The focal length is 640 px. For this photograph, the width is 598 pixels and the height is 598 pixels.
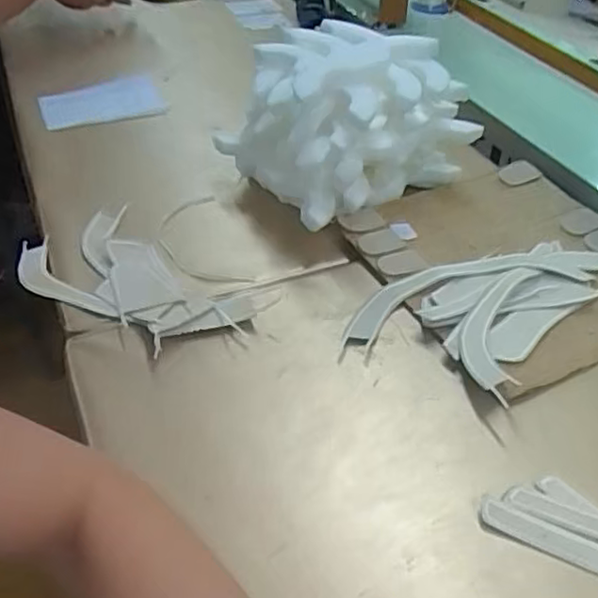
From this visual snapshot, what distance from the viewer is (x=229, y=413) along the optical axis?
0.494 metres

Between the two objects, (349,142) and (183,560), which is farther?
(349,142)

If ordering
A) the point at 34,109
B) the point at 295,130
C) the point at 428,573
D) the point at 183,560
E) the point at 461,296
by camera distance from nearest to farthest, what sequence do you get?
the point at 183,560, the point at 428,573, the point at 461,296, the point at 295,130, the point at 34,109

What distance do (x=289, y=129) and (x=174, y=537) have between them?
42.3 centimetres

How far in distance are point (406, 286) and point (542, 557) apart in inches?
10.60

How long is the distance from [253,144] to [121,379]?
303 millimetres

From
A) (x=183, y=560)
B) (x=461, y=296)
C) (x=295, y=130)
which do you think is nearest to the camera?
(x=183, y=560)

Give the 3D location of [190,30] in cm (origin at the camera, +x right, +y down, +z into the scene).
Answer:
(-17.1, -43.6, 108.8)

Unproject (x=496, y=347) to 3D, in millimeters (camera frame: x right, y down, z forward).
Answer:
(169, 42, 531)

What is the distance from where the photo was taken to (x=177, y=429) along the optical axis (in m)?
0.481

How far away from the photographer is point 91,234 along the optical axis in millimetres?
673

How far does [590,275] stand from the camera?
1.953 ft

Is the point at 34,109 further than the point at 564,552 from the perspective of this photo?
Yes

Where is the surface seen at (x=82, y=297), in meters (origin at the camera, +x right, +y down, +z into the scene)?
(-0.188, -0.001, 0.601)

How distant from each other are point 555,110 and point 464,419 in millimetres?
606

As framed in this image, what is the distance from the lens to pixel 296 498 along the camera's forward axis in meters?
0.439

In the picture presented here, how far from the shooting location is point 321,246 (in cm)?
65.4

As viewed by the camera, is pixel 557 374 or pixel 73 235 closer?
pixel 557 374

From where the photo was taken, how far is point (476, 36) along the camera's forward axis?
1011mm

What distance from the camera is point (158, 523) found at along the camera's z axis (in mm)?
336

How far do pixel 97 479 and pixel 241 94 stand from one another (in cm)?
72.2

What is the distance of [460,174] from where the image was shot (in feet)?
2.384

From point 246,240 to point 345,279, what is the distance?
121 mm
